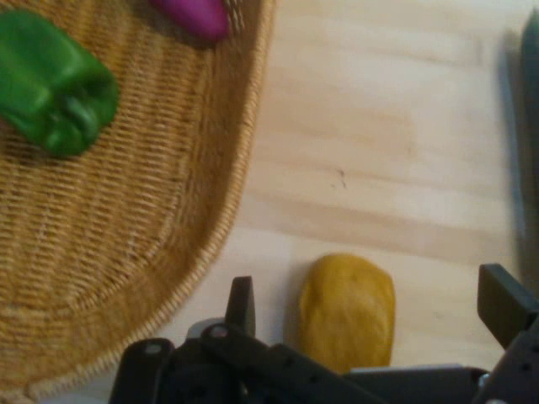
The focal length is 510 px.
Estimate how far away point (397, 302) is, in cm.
32.2
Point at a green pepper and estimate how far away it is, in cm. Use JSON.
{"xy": [56, 84], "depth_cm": 28.8}
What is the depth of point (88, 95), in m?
0.307
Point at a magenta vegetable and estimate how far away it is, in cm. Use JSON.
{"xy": [196, 14], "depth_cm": 33.9}
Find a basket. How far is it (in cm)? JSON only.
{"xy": [127, 253], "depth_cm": 32.3}
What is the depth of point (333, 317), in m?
0.280
